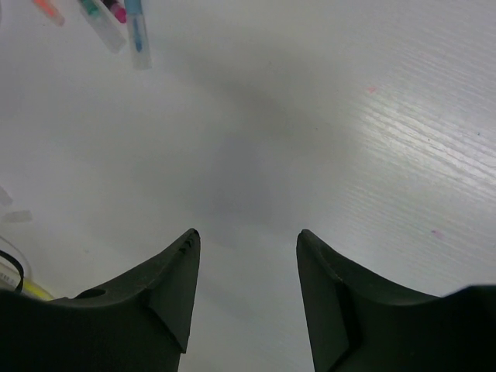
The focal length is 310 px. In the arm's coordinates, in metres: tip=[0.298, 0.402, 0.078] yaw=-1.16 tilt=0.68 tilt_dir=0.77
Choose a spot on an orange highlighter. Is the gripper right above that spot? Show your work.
Orange highlighter: at (52, 12)
Going straight down, the gripper lands at: (280, 194)
Error right in the picture ≈ -0.189 m
Error up in the picture ≈ 0.145 m
Picture right, in the arm's axes = (cos(yaw), sin(yaw)) = (cos(-1.16), sin(-1.16)) = (0.399, -0.917)
Picture up, in the arm's axes = (-sin(yaw), cos(yaw)) = (0.917, 0.399)
Move = error right × picture right + error up × picture up = -0.189 × (0.399, -0.917) + 0.145 × (0.917, 0.399) = (0.058, 0.231) m
New position = tip + move = (0.298, 0.402) + (0.058, 0.231) = (0.356, 0.633) m
Length of the move = √(0.058² + 0.231²) = 0.238 m
Lined up (within 0.02 m)? 0.238 ≥ 0.02, so no
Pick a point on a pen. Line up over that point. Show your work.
Pen: at (136, 29)
Going straight down, the gripper lands at: (280, 194)
Error right in the picture ≈ -0.111 m
Error up in the picture ≈ 0.125 m
Picture right, in the arm's axes = (cos(yaw), sin(yaw)) = (cos(-1.16), sin(-1.16)) = (0.399, -0.917)
Picture up, in the arm's axes = (-sin(yaw), cos(yaw)) = (0.917, 0.399)
Move = error right × picture right + error up × picture up = -0.111 × (0.399, -0.917) + 0.125 × (0.917, 0.399) = (0.070, 0.152) m
New position = tip + move = (0.298, 0.402) + (0.070, 0.152) = (0.368, 0.554) m
Length of the move = √(0.070² + 0.152²) = 0.167 m
Lined up before moving (within 0.02 m)? 0.167 ≥ 0.02, so no
